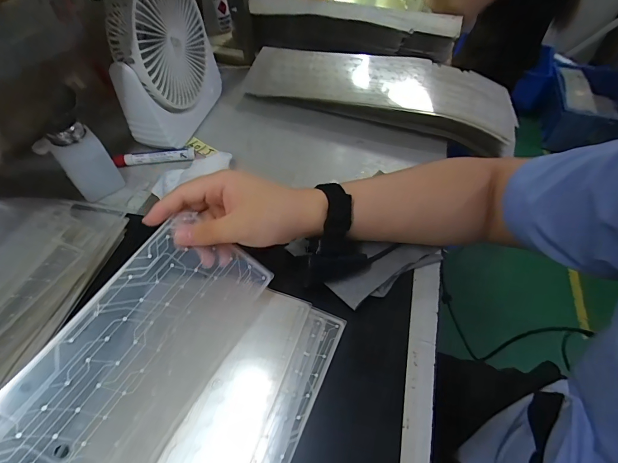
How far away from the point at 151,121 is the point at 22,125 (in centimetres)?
26.3

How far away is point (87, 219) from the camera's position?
1.328ft

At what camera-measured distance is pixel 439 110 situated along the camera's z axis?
49.5 cm

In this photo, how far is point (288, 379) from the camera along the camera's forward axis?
0.303 meters

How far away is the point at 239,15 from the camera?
0.664 m

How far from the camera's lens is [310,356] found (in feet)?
1.038

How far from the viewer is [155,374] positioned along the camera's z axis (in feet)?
0.903

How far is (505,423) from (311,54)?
2.070ft

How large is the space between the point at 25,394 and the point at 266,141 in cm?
41.9

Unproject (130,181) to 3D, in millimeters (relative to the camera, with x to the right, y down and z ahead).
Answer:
(-258, -73, 483)

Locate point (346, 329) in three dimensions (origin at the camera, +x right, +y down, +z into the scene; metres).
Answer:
(0.038, 0.097, 0.332)

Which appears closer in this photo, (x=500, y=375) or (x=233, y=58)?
(x=500, y=375)

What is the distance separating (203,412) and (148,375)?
0.056 meters

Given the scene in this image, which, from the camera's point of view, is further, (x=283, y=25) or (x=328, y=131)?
(x=283, y=25)

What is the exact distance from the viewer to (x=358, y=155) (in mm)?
511

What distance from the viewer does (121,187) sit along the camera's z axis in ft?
1.499

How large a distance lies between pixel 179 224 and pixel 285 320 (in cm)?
13.8

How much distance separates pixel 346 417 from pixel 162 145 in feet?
1.411

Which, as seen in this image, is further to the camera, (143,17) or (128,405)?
(143,17)

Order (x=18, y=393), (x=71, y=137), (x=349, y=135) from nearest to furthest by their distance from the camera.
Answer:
(x=18, y=393), (x=71, y=137), (x=349, y=135)

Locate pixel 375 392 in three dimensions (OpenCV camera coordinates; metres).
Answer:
(0.059, 0.143, 0.298)

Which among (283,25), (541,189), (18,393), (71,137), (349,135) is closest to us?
(18,393)

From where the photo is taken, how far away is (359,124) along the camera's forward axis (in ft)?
1.773
